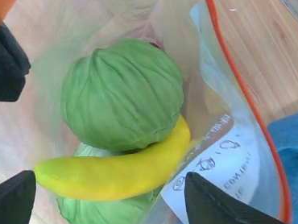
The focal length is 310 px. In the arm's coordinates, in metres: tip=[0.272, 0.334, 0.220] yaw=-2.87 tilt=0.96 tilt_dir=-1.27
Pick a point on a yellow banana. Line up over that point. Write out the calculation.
Yellow banana: pixel (117, 169)
Spot straight below the gripper: (116, 176)
Offset right in the image: about 0.001 m
Offset up in the image: about 0.005 m
Image right, in the arm's axes = (cos(yaw), sin(yaw)) = (cos(-2.87), sin(-2.87)) = (-0.963, -0.268)
Image up, in the arm's axes = (-sin(yaw), cos(yaw)) = (0.268, -0.963)
Move = offset right * image right + offset up * image up = 0.001 * (-0.963, -0.268) + 0.005 * (0.268, -0.963) = (0.000, -0.005) m
Goal = tip + move = (0.272, 0.334) + (0.000, -0.005) = (0.272, 0.329) m
Distance to move = sqrt(0.000^2 + (-0.005)^2) = 0.005 m
Already lined up (within 0.02 m)? 0.005 < 0.02, so yes
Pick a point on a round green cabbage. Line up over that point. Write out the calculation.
Round green cabbage: pixel (121, 92)
Spot straight below the gripper: (116, 176)
Offset right in the image: about 0.003 m
Offset up in the image: about 0.056 m
Image right, in the arm's axes = (cos(yaw), sin(yaw)) = (cos(-2.87), sin(-2.87)) = (-0.963, -0.268)
Image up, in the arm's axes = (-sin(yaw), cos(yaw)) = (0.268, -0.963)
Move = offset right * image right + offset up * image up = 0.003 * (-0.963, -0.268) + 0.056 * (0.268, -0.963) = (0.012, -0.055) m
Goal = tip + move = (0.272, 0.334) + (0.012, -0.055) = (0.284, 0.279) m
Distance to move = sqrt(0.012^2 + (-0.055)^2) = 0.056 m
Already lined up (within 0.02 m)? 0.056 >= 0.02, so no
